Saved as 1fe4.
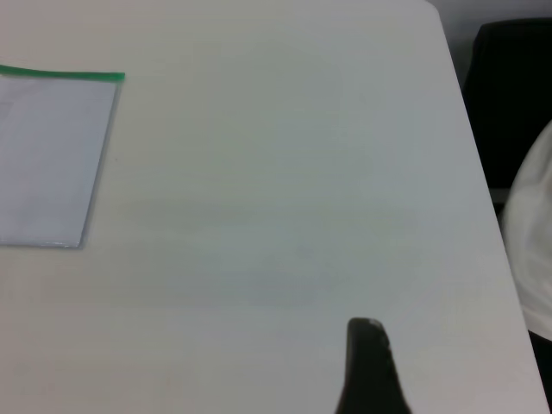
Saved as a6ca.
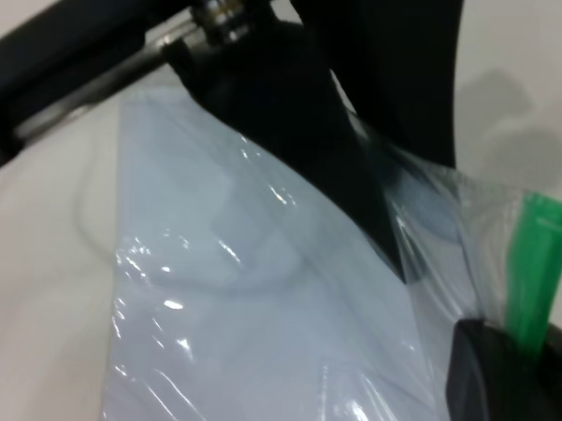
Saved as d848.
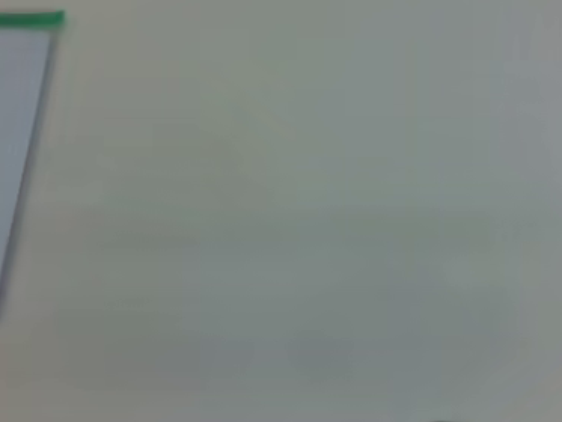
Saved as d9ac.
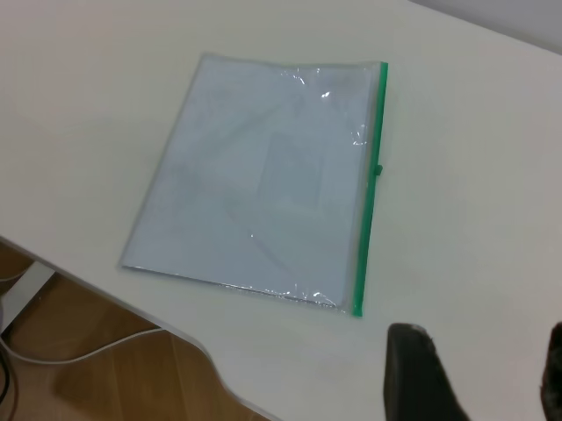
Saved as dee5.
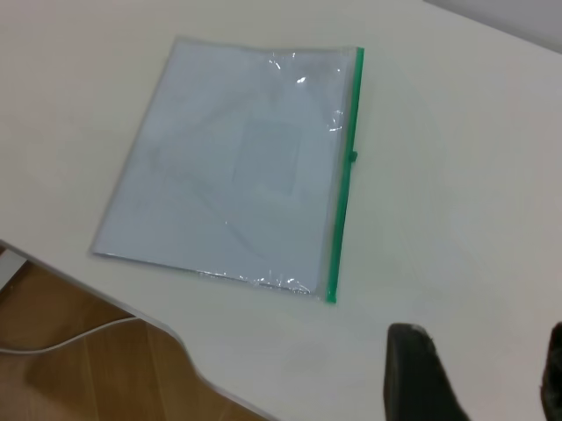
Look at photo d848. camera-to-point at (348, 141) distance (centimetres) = 50
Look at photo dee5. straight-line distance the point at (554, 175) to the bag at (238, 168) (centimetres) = 34
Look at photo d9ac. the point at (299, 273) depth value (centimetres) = 52
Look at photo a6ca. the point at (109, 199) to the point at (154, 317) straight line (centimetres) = 7
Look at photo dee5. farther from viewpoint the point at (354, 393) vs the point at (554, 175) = point at (554, 175)
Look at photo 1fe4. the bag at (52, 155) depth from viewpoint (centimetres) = 49
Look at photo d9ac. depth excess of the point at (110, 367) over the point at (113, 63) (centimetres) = 62
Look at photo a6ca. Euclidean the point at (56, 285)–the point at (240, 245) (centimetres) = 10
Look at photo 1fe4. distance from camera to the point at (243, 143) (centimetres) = 51
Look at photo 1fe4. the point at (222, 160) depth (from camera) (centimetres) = 49
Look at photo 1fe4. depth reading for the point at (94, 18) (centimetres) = 59
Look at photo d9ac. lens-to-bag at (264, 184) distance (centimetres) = 58
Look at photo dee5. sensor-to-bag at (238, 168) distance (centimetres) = 57
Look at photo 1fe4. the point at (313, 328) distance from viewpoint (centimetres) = 41
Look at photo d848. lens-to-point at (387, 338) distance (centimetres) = 43
